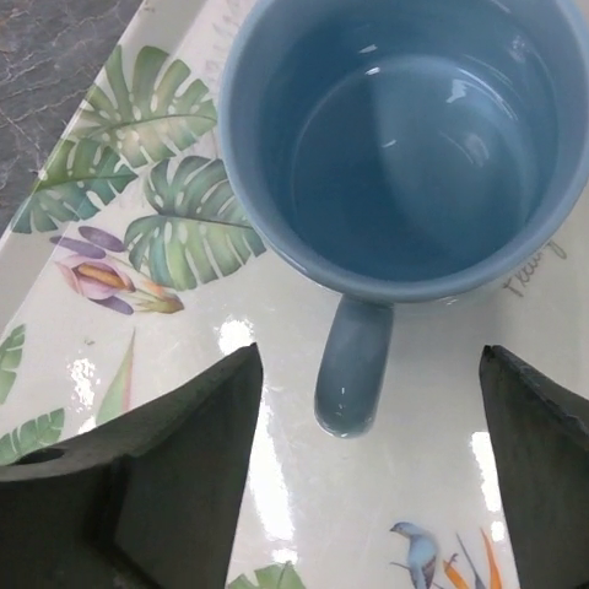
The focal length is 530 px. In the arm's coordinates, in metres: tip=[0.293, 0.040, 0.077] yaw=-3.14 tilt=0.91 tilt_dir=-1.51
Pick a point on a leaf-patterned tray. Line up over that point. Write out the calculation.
Leaf-patterned tray: pixel (134, 282)
Spot straight below the gripper: (369, 355)
Offset right in the picture ≈ -0.104 m
Offset up in the picture ≈ 0.023 m
Picture right, in the arm's axes = (cos(yaw), sin(yaw)) = (cos(-3.14), sin(-3.14)) = (-1.000, -0.002)
Picture up, in the arm's axes = (-sin(yaw), cos(yaw)) = (0.002, -1.000)
Move = offset right × picture right + offset up × picture up = -0.104 × (-1.000, -0.002) + 0.023 × (0.002, -1.000) = (0.104, -0.023) m
New position = tip + move = (0.293, 0.040) + (0.104, -0.023) = (0.397, 0.017) m
Length of the move = √(0.104² + (-0.023)²) = 0.107 m
Lined up already (within 0.02 m)? 0.107 ≥ 0.02, so no
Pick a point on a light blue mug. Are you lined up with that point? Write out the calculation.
Light blue mug: pixel (372, 217)
Spot straight below the gripper: (369, 355)
Offset right in the picture ≈ -0.004 m
Offset up in the picture ≈ 0.047 m
Picture right, in the arm's axes = (cos(yaw), sin(yaw)) = (cos(-3.14), sin(-3.14)) = (-1.000, -0.002)
Picture up, in the arm's axes = (-sin(yaw), cos(yaw)) = (0.002, -1.000)
Move = offset right × picture right + offset up × picture up = -0.004 × (-1.000, -0.002) + 0.047 × (0.002, -1.000) = (0.004, -0.047) m
New position = tip + move = (0.293, 0.040) + (0.004, -0.047) = (0.297, -0.007) m
Length of the move = √(0.004² + (-0.047)²) = 0.047 m
Lined up (within 0.02 m)? 0.047 ≥ 0.02, so no
